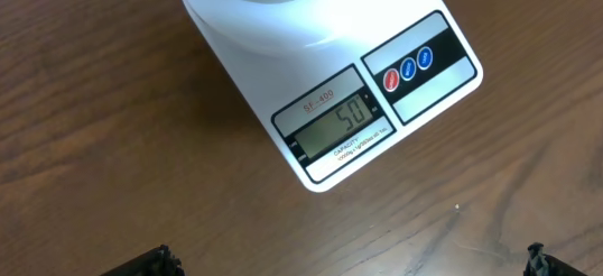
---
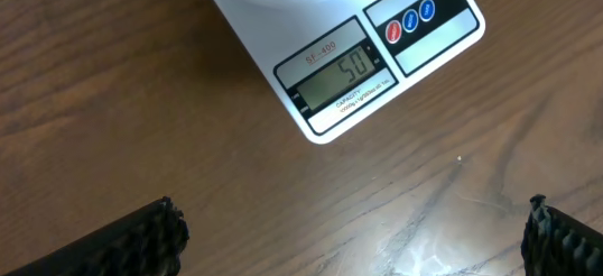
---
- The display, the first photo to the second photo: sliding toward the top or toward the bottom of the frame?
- Toward the top.
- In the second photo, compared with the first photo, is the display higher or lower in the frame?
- Higher.
